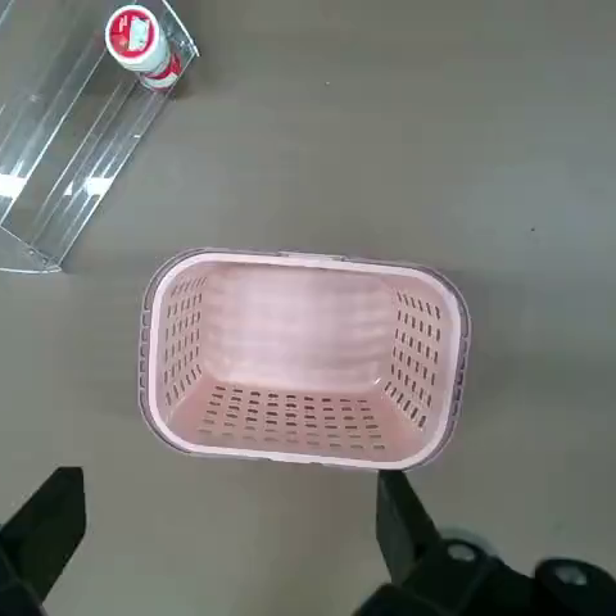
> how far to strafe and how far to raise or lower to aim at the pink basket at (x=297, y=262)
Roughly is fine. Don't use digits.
Thirty-six millimetres right and sixty millimetres up
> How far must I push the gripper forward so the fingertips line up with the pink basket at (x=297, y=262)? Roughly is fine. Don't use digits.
Three hundred seven millimetres
